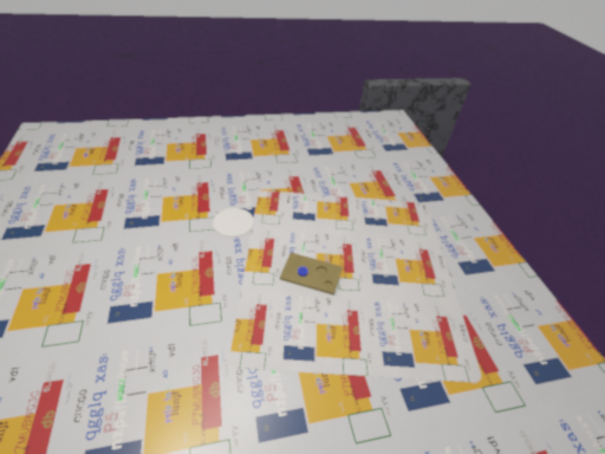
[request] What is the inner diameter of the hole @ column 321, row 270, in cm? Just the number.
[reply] 2.2
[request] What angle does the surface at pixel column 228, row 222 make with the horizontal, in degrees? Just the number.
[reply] 0
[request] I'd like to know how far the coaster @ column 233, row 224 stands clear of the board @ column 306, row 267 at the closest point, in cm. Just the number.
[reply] 10.8
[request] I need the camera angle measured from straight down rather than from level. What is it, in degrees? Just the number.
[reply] 45
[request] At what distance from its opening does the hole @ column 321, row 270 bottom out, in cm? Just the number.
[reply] 0.5
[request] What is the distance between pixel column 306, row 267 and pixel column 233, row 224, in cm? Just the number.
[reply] 19.7
